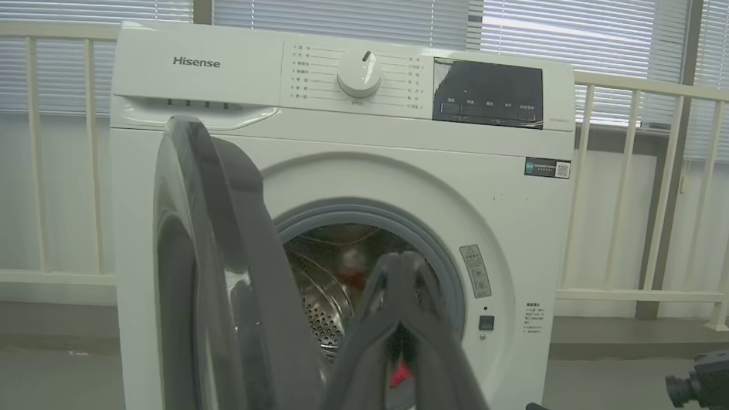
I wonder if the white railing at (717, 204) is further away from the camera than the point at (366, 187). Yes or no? Yes
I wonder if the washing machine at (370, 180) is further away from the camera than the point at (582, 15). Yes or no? No
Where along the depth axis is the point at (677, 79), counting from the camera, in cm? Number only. 138.2
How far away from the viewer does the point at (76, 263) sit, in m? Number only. 1.340
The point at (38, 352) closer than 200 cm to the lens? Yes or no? Yes
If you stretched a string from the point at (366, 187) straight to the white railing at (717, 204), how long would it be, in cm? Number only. 165.9
